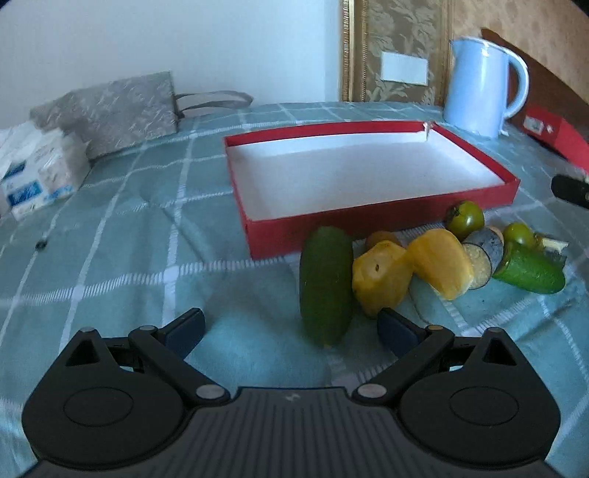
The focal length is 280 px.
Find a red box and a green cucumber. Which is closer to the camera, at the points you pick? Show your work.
Red box: pixel (363, 178), depth: about 28.7 cm
Green cucumber: pixel (326, 299), depth: about 13.8 cm
Depths: 13.8 < 28.7
Closer: green cucumber
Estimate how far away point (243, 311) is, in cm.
16.4
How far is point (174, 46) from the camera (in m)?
0.54
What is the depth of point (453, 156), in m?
0.34
